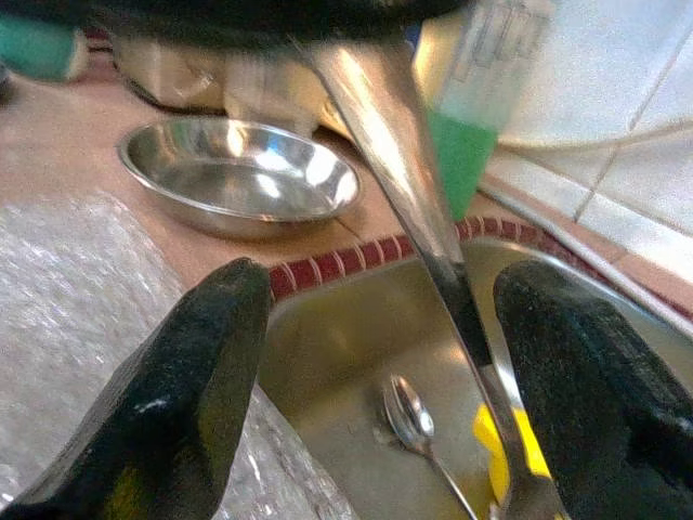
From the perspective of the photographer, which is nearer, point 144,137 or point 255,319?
point 255,319

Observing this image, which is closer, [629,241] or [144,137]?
[144,137]

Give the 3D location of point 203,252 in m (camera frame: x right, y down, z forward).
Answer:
(-0.082, -0.001, 0.249)

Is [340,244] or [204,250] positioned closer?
[204,250]

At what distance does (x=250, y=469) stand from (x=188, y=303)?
0.08 m

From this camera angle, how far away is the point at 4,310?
159mm

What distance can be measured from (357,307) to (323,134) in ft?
0.74

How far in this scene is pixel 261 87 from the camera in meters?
0.40

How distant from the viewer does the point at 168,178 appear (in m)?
0.30

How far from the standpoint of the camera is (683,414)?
5.5 cm

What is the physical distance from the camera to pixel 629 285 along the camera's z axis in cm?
35.6

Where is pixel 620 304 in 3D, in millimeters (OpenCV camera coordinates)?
(226, 41, 357)

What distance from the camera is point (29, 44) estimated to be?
0.39m

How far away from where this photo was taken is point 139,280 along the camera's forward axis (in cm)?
19.1

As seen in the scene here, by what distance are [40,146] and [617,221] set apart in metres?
0.50

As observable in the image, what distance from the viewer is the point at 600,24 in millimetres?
403

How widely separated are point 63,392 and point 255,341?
0.09 m

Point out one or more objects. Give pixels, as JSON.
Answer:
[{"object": "metal utensil", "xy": [407, 195]}]
